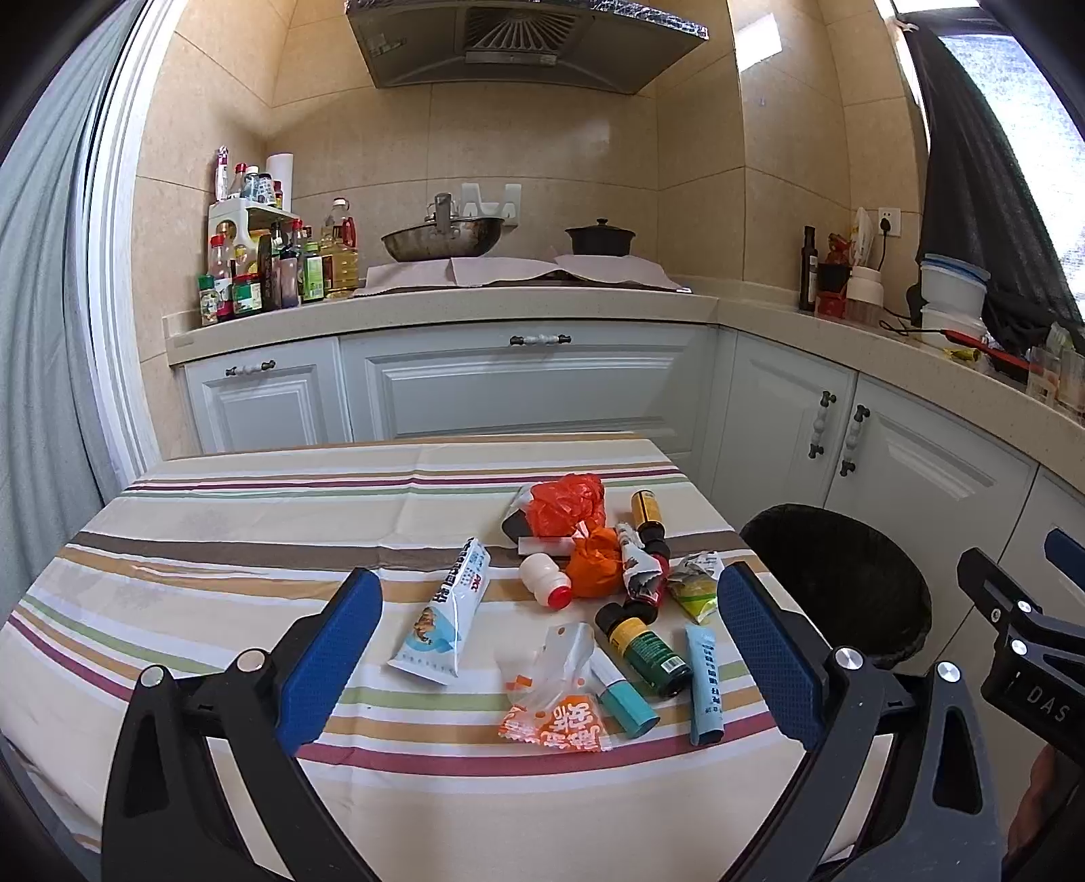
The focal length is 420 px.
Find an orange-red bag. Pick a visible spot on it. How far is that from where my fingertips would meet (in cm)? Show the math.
Where the fingertips would meet: pixel (547, 564), depth ≈ 13.1 cm
Orange-red bag: pixel (559, 503), depth ≈ 30.1 cm
Ahead = object depth - fingertip depth = 30.1 - 13.1 = 17.0 cm
Right of the fingertips ≈ 0.8 cm
Down from the fingertips ≈ 0.0 cm
Straight-line distance = √(ahead² + right² + down²) = √(17.0² + 0.8² + 0.0²) = 17.0 cm
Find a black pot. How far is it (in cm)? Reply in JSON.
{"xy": [589, 240], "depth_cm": 98.3}
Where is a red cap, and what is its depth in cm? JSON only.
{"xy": [559, 598], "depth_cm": 25.9}
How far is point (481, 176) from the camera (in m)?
1.08
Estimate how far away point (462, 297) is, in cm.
71.6
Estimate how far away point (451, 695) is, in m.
0.20
